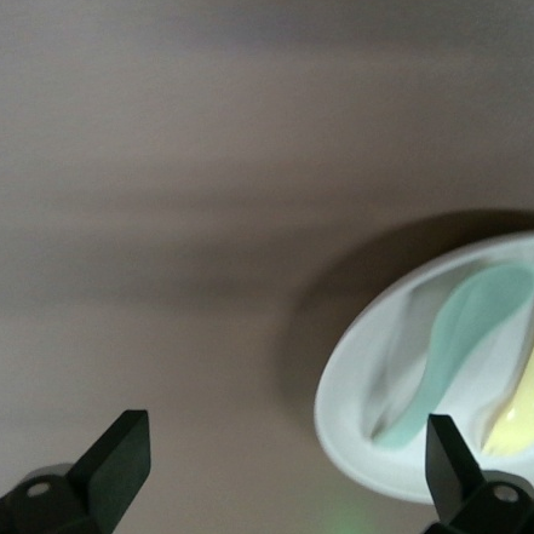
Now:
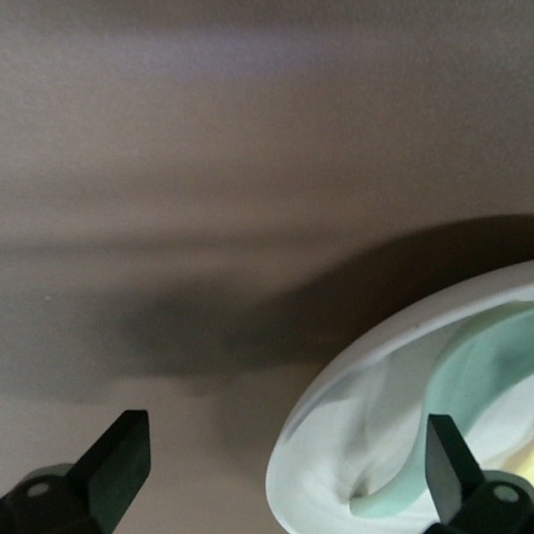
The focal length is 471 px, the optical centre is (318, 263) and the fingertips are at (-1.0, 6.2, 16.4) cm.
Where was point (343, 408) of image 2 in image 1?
[369, 352]
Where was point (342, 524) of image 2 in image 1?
[366, 459]
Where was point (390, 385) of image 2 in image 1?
[404, 335]
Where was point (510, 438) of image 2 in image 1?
[496, 388]
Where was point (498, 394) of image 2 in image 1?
[481, 338]
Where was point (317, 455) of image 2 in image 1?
[348, 395]
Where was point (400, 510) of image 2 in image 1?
[410, 443]
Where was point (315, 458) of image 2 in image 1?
[348, 393]
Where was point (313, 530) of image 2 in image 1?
[347, 456]
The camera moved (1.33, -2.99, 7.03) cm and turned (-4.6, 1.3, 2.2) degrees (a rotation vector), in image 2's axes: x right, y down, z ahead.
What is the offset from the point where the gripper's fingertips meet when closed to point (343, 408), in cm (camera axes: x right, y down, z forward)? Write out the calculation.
Same point in image 1: (369, 352)
Lens distortion: small
Without the rotation = (369, 352) rotated by (4.6, -1.3, -2.2) degrees = (360, 311)
Disparity in y = 311 - 408 = -97 px
Pixels from centre = 311 - 263 = 48 px
Depth = (focal length * move down - pixels from centre * move ahead) / disparity = (471 * (-2.99) - 48 * 7.03) / (-97) = (-1408.29 - 337.44) / (-97) = -1745.73 / (-97) = 18.0 cm
Right of the camera = (x - centre x) * depth / focal length = (343 - 318) * 18.0 / 471 = 1.0 cm
Down from the camera = (y - centre y) * depth / focal length = (408 - 263) * 18.0 / 471 = 5.5 cm
Offset = (right, down, depth) - fingertips = (1.0, 5.5, 18.0) - (-1.0, 6.2, 16.4) = (2.0, -0.7, 1.6) cm
Between the fingers? no
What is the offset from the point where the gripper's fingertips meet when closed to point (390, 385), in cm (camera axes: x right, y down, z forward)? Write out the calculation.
Same point in image 1: (404, 335)
Lens distortion: small
Without the rotation = (404, 335) rotated by (4.6, -1.3, -2.2) degrees = (394, 293)
Disparity in y = 293 - 385 = -92 px
Pixels from centre = 293 - 263 = 30 px
Depth = (focal length * move down - pixels from centre * move ahead) / disparity = (471 * (-2.99) - 30 * 7.03) / (-92) = (-1408.29 - 210.9) / (-92) = -1619.19 / (-92) = 17.6 cm
Right of the camera = (x - centre x) * depth / focal length = (390 - 318) * 17.6 / 471 = 2.7 cm
Down from the camera = (y - centre y) * depth / focal length = (385 - 263) * 17.6 / 471 = 4.6 cm
Offset = (right, down, depth) - fingertips = (2.7, 4.6, 17.6) - (-1.0, 6.2, 16.4) = (3.7, -1.6, 1.2) cm
Between the fingers? maybe
